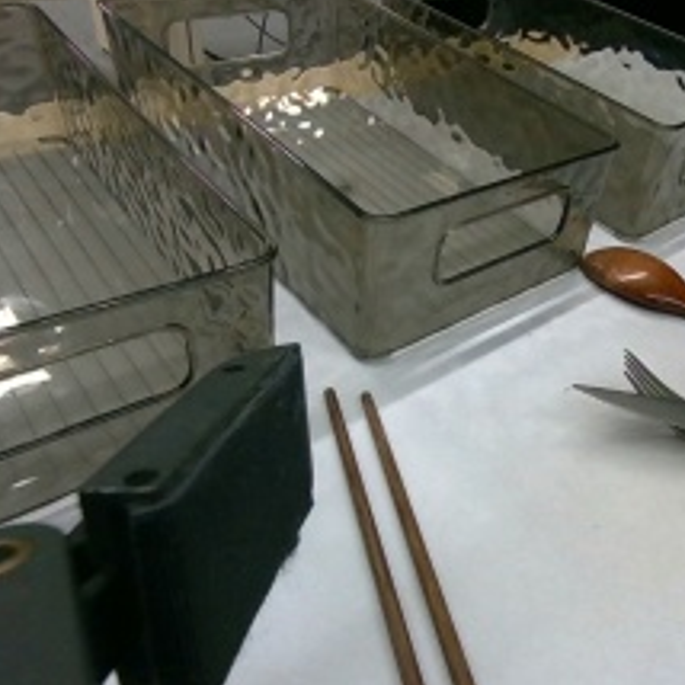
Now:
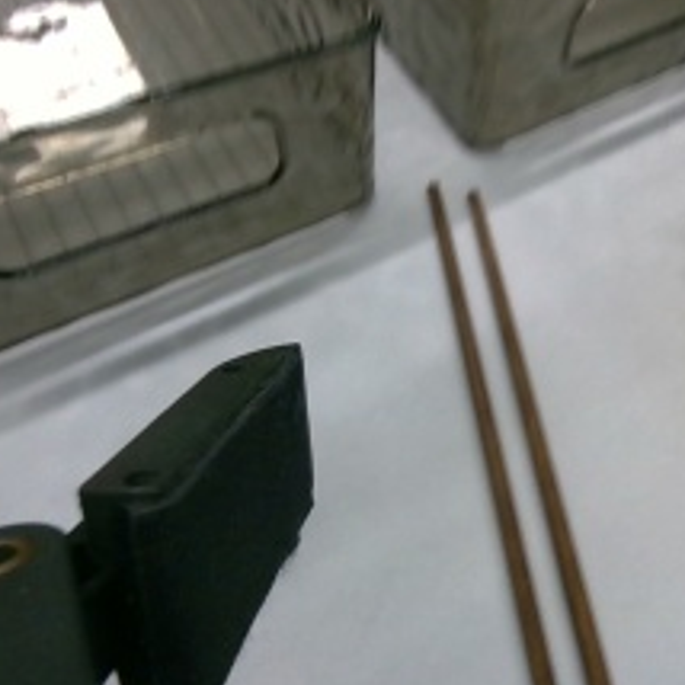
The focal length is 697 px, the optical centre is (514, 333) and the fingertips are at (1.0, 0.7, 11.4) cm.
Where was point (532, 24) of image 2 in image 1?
[404, 251]
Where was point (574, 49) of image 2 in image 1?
[442, 271]
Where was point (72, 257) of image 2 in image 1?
out of view
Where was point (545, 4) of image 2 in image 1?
[413, 235]
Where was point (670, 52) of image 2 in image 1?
[526, 272]
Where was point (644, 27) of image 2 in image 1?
[501, 253]
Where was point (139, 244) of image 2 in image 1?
[45, 453]
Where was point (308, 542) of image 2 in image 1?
out of view
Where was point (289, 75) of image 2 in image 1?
[197, 291]
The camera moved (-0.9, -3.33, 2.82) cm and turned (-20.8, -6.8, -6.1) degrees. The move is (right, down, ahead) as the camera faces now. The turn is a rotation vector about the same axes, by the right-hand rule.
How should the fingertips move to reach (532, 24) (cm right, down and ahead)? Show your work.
In image 1: (404, 251)
Lens distortion: small
Without the rotation = (404, 251) rotated by (20.8, 6.8, 6.1) degrees = (505, -36)
Parallax in y = -36 - 24 = -60 px
Pixels from centre = -36 - 333 = -369 px
Depth = (focal length * move down - pixels from centre * move ahead) / parallax = (697 * (-3.33) - (-369) * 2.82) / (-60) = (-2321.01 - (-1040.58)) / (-60) = -1280.43 / (-60) = 21.3 cm
Right of the camera = (x - centre x) * depth / focal length = (532 - 514) * 21.3 / 697 = 0.6 cm
Down from the camera = (y - centre y) * depth / focal length = (24 - 333) * 21.3 / 697 = -9.4 cm
Offset = (right, down, depth) - fingertips = (0.6, -9.4, 21.3) - (1.0, 0.7, 11.4) = (-0.4, -10.1, 9.9) cm
Would the fingertips close on that exact spot? no
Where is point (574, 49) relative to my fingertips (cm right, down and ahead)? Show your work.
In image 1: (442, 271)
Lens distortion: small
Without the rotation = (442, 271) rotated by (20.8, 6.8, 6.1) degrees = (545, -8)
Parallax in y = -8 - 49 = -57 px
Pixels from centre = -8 - 333 = -341 px
Depth = (focal length * move down - pixels from centre * move ahead) / parallax = (697 * (-3.33) - (-341) * 2.82) / (-57) = (-2321.01 - (-961.62)) / (-57) = -1359.39 / (-57) = 23.8 cm
Right of the camera = (x - centre x) * depth / focal length = (574 - 514) * 23.8 / 697 = 2.0 cm
Down from the camera = (y - centre y) * depth / focal length = (49 - 333) * 23.8 / 697 = -9.7 cm
Offset = (right, down, depth) - fingertips = (2.0, -9.7, 23.8) - (1.0, 0.7, 11.4) = (1.0, -10.4, 12.4) cm
Would the fingertips close on that exact spot? no
